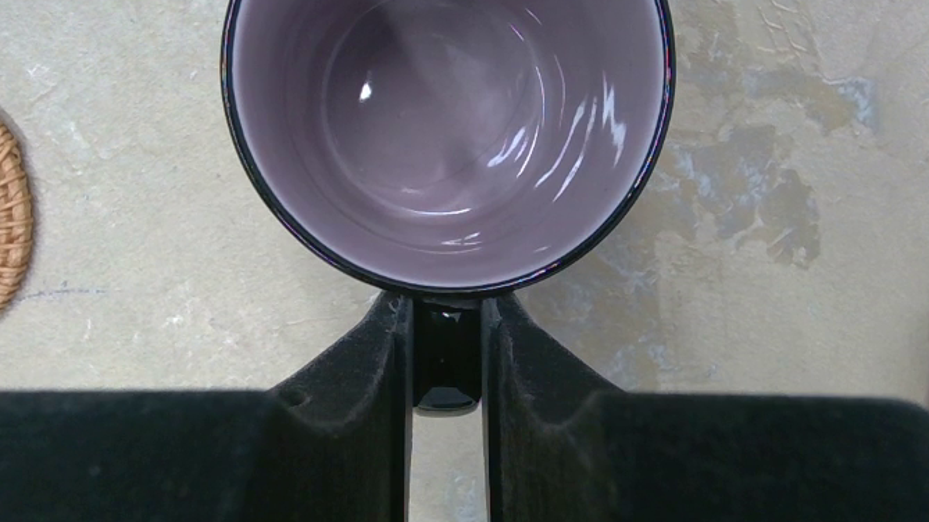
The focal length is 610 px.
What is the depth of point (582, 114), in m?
0.138
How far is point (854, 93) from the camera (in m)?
0.221
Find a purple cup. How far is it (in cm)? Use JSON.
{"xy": [450, 32], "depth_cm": 15.3}
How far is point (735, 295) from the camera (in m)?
0.228
